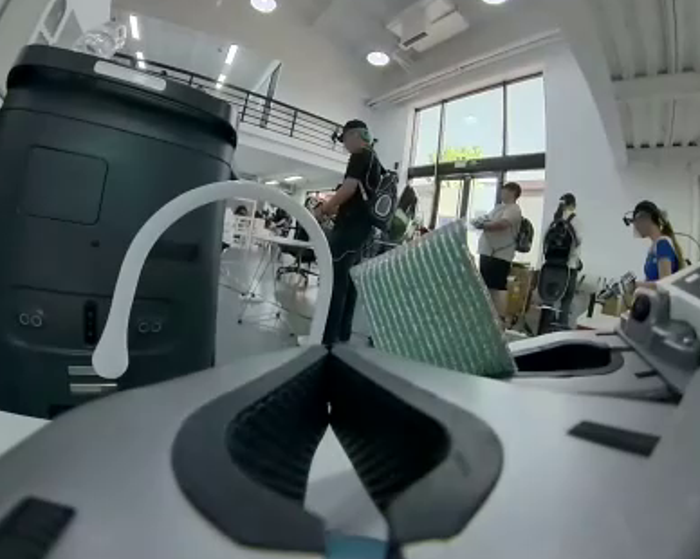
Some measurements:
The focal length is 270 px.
Could you check if the spot at (370, 303) is closer to the camera than 0.07 m?
Answer:
No.
How far off is the spot at (235, 192) from whoever took this picture? Tell me briefly.
Answer:
Estimated at 0.20 m.
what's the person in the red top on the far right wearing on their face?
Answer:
The top is blue, not red, and they have a dark headset over their eyes.
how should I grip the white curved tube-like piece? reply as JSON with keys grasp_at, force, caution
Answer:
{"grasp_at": "the middle of the arch", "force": "light to moderate", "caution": "it looks smooth, so check for slipping before lifting"}
From the camera, how far is the spot at pixel (426, 296)? Tell me briefly.
Answer:
It's 0.16 m away.
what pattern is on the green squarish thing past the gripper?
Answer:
rows of small pale marks
